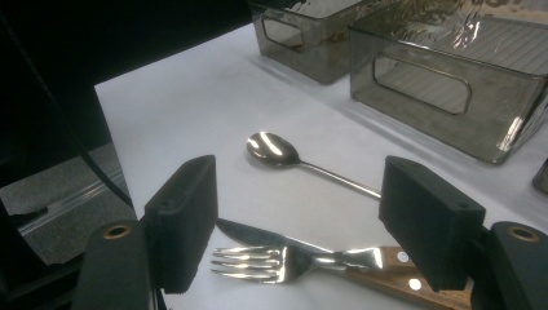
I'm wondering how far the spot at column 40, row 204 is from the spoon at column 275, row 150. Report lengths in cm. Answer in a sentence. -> Taking depth into account, the spoon at column 275, row 150 and the spot at column 40, row 204 are 143.4 centimeters apart.
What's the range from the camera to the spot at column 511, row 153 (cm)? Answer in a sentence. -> From the lens, the spot at column 511, row 153 is about 20.4 centimeters away.
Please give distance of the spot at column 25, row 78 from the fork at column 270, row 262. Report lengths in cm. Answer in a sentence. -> The distance from the spot at column 25, row 78 to the fork at column 270, row 262 is 129.8 centimeters.
